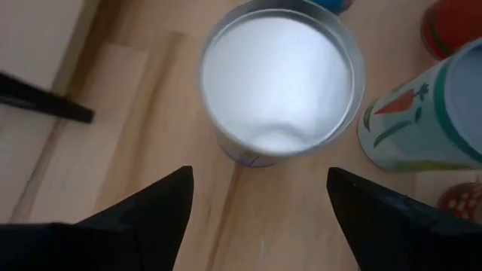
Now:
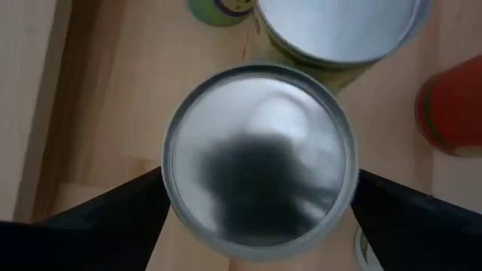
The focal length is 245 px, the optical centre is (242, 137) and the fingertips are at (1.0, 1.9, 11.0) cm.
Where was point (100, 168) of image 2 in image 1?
[141, 34]
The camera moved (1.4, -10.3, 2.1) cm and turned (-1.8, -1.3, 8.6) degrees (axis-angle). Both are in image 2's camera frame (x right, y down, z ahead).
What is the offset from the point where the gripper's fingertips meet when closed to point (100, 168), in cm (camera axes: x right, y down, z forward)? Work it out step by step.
Same point in image 1: (141, 34)
Lens distortion: small
Corrected for the turn = (141, 34) rotated by (1.8, 1.3, -8.6) degrees = (131, 42)
Disparity in y = 42 - 168 = -126 px
Pixels from centre = 42 - 137 = -95 px
Depth = (focal length * move down - pixels from centre * move ahead) / disparity = (245 * (-10.3) - (-95) * 2.1) / (-126) = (-2523.5 - (-199.5)) / (-126) = -2324 / (-126) = 18.4 cm
Right of the camera = (x - centre x) * depth / focal length = (100 - 242) * 18.4 / 245 = -10.7 cm
Down from the camera = (y - centre y) * depth / focal length = (168 - 137) * 18.4 / 245 = 2.3 cm
From the fingertips = (right, down, depth) - fingertips = (-10.7, 2.3, 18.4) - (1.0, 1.9, 11.0) = (-11.7, 0.4, 7.4) cm
If I closed now, would that point be between the fingertips? no
